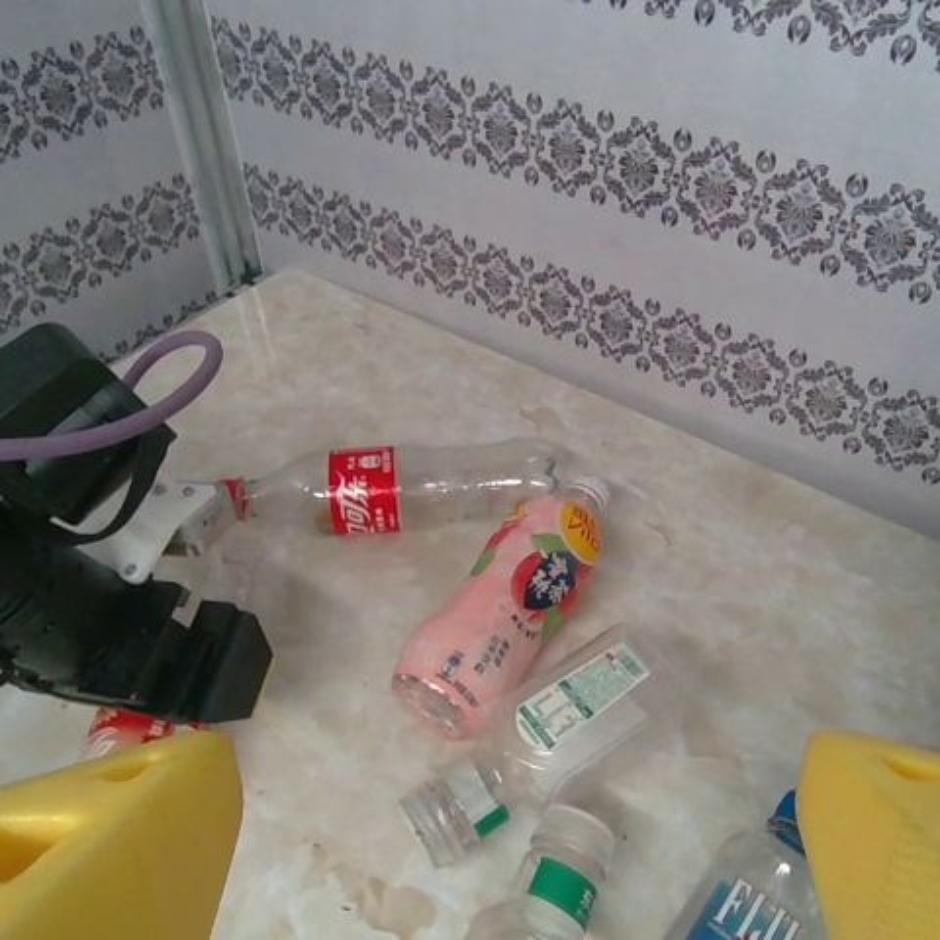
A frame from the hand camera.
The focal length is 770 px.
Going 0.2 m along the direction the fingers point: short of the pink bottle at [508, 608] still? Yes
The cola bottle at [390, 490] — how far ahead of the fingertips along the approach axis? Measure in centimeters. 40.4
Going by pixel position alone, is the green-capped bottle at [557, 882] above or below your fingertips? Below
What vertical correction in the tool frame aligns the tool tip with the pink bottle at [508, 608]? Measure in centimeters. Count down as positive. 19.6
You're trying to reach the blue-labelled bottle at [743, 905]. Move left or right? right
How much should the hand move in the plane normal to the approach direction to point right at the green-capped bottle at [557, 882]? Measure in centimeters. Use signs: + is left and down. (-1.9, 25.4)
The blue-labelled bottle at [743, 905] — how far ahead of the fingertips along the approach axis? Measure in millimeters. 159
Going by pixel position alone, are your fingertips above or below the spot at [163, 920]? Above
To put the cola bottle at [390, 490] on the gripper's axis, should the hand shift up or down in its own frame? down
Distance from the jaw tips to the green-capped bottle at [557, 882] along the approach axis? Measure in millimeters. 172
